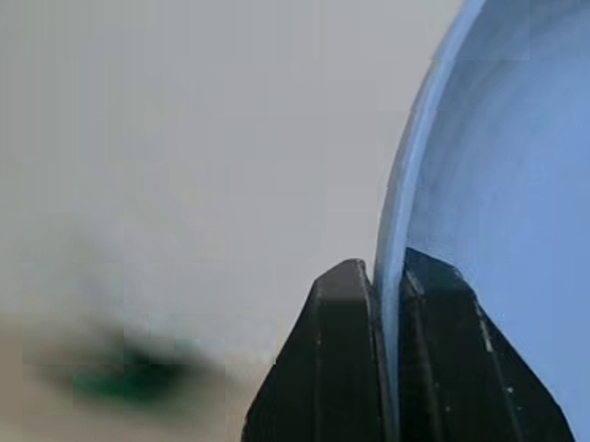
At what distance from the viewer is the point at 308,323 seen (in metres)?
0.074

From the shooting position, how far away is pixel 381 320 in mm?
77

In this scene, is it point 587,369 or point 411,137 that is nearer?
point 411,137

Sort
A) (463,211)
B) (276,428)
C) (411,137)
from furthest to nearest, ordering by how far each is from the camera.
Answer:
(463,211), (411,137), (276,428)

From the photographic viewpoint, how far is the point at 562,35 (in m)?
0.124

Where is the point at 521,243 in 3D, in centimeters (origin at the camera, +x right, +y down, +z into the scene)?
(4.5, 0.4, 12.2)

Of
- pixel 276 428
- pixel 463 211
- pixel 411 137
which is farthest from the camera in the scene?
pixel 463 211

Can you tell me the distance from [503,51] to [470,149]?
0.78 inches

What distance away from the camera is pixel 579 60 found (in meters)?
0.127

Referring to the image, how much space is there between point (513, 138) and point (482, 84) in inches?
0.51

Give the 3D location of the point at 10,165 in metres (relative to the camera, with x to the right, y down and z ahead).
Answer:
(-0.341, -0.067, 0.764)

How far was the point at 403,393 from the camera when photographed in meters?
0.071

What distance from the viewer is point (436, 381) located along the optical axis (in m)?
0.065

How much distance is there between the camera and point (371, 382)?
6.6cm

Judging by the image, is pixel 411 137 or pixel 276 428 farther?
pixel 411 137

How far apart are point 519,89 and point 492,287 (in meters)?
0.039

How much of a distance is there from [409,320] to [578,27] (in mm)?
84

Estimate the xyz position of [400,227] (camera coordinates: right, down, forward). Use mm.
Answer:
(14, 1, 82)

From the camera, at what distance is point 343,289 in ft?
0.258

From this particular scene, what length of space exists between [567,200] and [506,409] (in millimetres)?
76

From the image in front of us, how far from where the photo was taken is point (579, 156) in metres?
0.128

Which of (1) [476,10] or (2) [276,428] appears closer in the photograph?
(2) [276,428]
